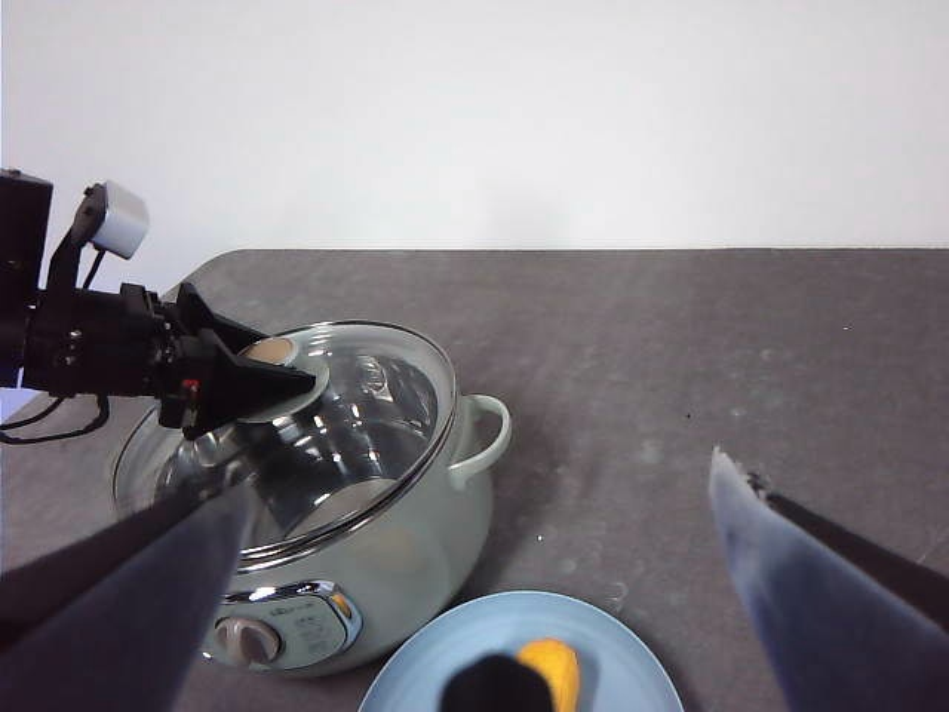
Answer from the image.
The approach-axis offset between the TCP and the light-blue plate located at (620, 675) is 200 mm.
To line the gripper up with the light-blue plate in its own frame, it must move 264 mm down.
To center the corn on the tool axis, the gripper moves 38 mm to the right and 240 mm down.
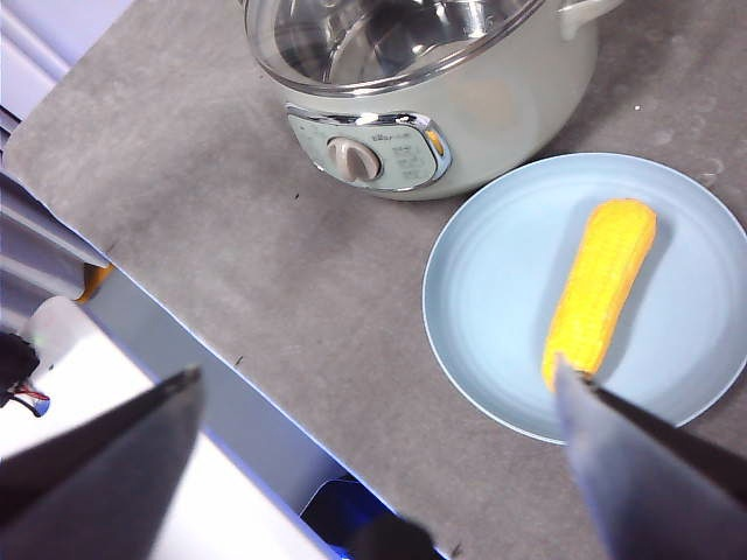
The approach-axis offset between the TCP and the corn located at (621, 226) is 197 mm.
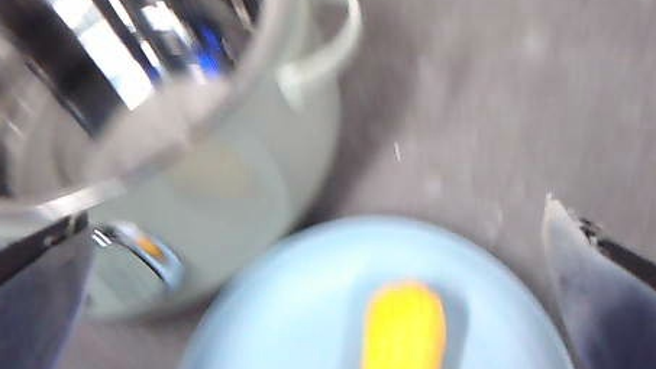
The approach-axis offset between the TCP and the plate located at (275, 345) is 171 mm.
